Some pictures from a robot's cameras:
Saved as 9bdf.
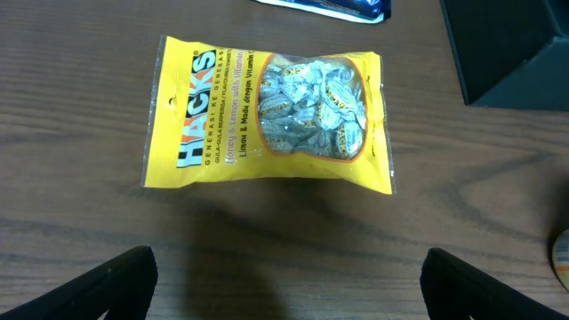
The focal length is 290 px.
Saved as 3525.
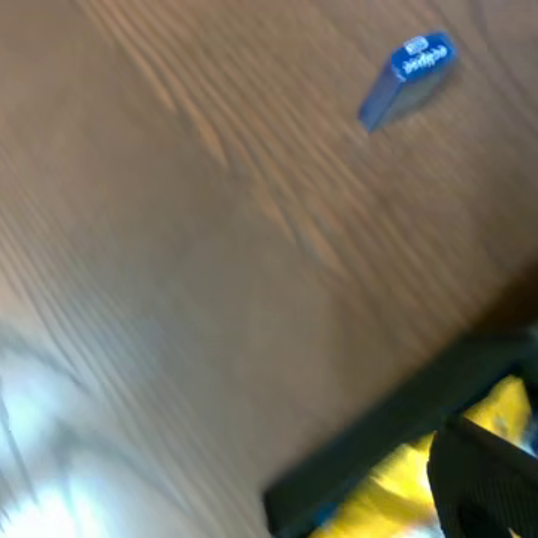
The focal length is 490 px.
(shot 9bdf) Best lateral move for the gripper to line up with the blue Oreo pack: right.
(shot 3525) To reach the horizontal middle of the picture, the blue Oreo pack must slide left.
